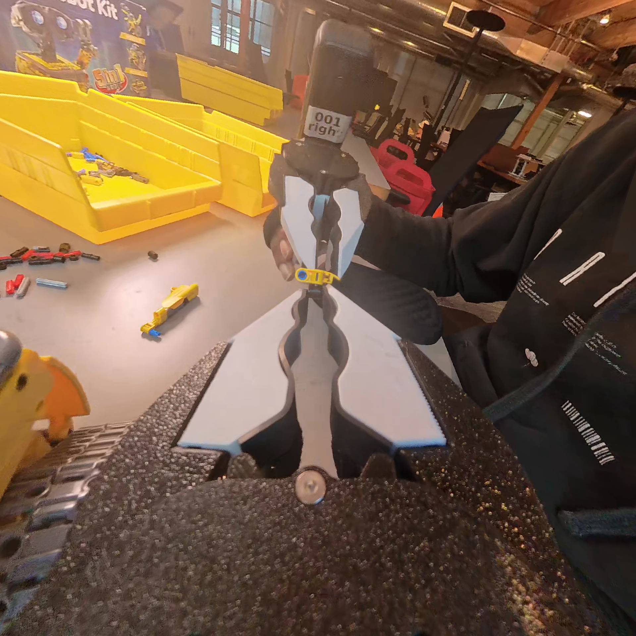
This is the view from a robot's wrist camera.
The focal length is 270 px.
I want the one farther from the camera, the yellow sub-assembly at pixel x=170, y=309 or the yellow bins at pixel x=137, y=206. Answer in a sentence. In terms of distance to the camera, between the yellow sub-assembly at pixel x=170, y=309 and the yellow bins at pixel x=137, y=206 the larger belongs to the yellow bins.
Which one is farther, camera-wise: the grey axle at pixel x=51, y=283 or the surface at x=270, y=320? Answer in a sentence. Of the pair the grey axle at pixel x=51, y=283 and the surface at x=270, y=320, the one farther out is the grey axle at pixel x=51, y=283.
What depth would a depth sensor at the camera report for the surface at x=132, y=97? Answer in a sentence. Judging by eye, the surface at x=132, y=97 is 45.5 centimeters from the camera.
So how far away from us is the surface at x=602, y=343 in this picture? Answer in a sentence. In camera coordinates, the surface at x=602, y=343 has a depth of 19.5 centimeters.
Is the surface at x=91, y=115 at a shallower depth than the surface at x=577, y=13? Yes
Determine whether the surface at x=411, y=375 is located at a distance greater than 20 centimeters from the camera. No
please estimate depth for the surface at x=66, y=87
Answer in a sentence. Looking through the camera, the surface at x=66, y=87 is about 42.0 centimeters away.
